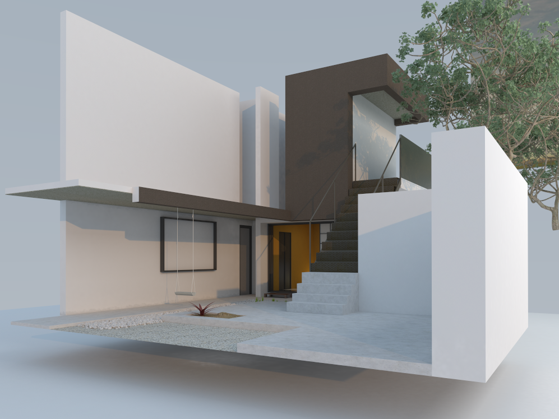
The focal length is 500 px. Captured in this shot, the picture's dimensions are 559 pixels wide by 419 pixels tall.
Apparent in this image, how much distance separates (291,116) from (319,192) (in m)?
2.18

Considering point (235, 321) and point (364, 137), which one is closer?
point (235, 321)

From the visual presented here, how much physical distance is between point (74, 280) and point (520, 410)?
7862 mm

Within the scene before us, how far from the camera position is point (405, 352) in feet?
17.2

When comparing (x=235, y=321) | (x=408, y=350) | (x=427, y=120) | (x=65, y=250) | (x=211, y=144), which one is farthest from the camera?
(x=427, y=120)

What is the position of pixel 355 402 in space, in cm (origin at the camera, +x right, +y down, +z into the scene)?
(93, 237, 591)

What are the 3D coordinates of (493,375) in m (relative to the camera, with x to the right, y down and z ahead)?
(3.25, 2.51, 7.30)

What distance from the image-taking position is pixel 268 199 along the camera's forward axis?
14041mm

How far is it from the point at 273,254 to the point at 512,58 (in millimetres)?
7579

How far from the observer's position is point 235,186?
14.1 metres

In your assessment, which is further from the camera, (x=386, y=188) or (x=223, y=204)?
(x=386, y=188)

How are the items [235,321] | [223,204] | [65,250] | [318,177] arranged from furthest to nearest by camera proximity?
[318,177] > [223,204] > [65,250] > [235,321]

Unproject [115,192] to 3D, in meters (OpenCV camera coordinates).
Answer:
(-2.74, -0.28, 8.35)

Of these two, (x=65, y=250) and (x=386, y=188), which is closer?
(x=65, y=250)

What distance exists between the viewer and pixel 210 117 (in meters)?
13.3

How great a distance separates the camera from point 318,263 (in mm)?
10064

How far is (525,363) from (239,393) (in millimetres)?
5011

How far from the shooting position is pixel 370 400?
5976 millimetres

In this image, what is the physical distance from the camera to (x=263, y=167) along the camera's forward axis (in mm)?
13905

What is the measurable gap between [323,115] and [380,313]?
5.61 meters

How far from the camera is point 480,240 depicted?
4544mm

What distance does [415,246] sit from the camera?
29.1 feet

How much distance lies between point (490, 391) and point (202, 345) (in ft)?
12.7
